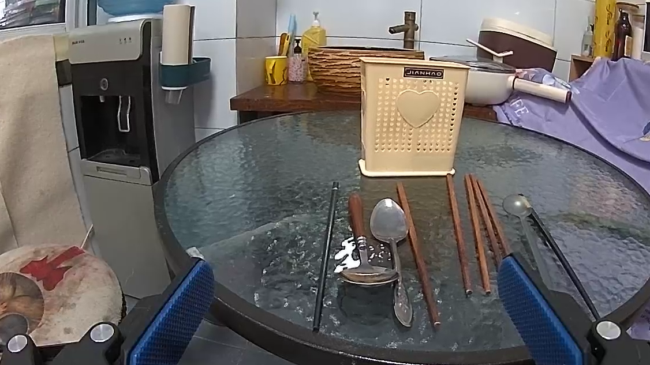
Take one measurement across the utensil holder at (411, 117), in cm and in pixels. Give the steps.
True size ≈ 13.7 cm
Edges: (361, 117), (461, 118)
Size in pixels = √((461 - 361)² + (118 - 117)²) = 100 px
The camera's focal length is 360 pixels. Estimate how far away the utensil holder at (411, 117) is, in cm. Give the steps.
Distance from the camera = focal length · true size / size in pixels = 360 · 13.7 / 100 = 49.3 cm
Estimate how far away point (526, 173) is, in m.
0.52
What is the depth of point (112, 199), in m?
0.92
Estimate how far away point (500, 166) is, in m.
0.54
